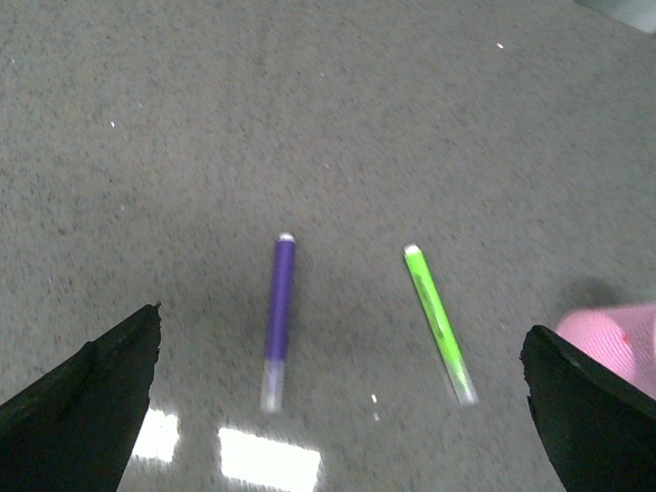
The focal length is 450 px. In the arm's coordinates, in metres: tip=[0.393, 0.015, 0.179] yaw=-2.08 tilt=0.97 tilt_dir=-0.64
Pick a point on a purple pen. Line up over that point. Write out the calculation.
Purple pen: at (273, 380)
Going straight down, the gripper lands at: (238, 400)
Gap right in the picture ≈ 0.024 m
Gap up in the picture ≈ 0.015 m
Picture right, in the arm's axes = (cos(yaw), sin(yaw)) = (cos(-2.08), sin(-2.08)) = (-0.487, -0.873)
Picture up, in the arm's axes = (-sin(yaw), cos(yaw)) = (0.873, -0.487)
Move = gap right * picture right + gap up * picture up = 0.024 * (-0.487, -0.873) + 0.015 * (0.873, -0.487) = (0.001, -0.028) m
Target = tip + move = (0.393, 0.015) + (0.001, -0.028) = (0.394, -0.013) m
Distance to move = sqrt(0.001^2 + (-0.028)^2) = 0.028 m
Lined up before the move (within 0.02 m)? 0.028 >= 0.02, so no
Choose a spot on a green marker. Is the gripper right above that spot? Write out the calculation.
Green marker: at (419, 271)
Going straight down, the gripper lands at: (238, 400)
Gap right in the picture ≈ 0.139 m
Gap up in the picture ≈ 0.104 m
Picture right, in the arm's axes = (cos(yaw), sin(yaw)) = (cos(-2.08), sin(-2.08)) = (-0.487, -0.873)
Picture up, in the arm's axes = (-sin(yaw), cos(yaw)) = (0.873, -0.487)
Move = gap right * picture right + gap up * picture up = 0.139 * (-0.487, -0.873) + 0.104 * (0.873, -0.487) = (0.023, -0.172) m
Target = tip + move = (0.393, 0.015) + (0.023, -0.172) = (0.416, -0.157) m
Distance to move = sqrt(0.023^2 + (-0.172)^2) = 0.174 m
Lined up (within 0.02 m)? 0.174 >= 0.02, so no
